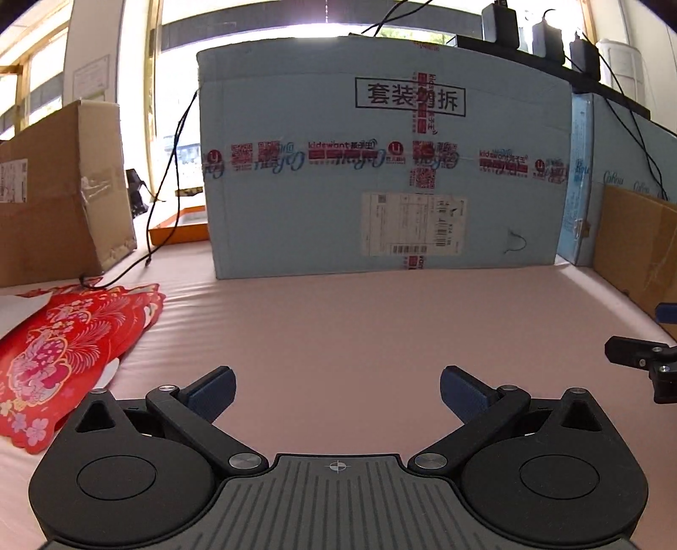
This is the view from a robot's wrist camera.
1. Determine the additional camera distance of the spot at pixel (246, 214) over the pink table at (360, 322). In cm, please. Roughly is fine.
5cm
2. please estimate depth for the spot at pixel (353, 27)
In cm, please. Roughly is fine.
221cm
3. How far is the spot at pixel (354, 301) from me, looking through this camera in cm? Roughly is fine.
31cm
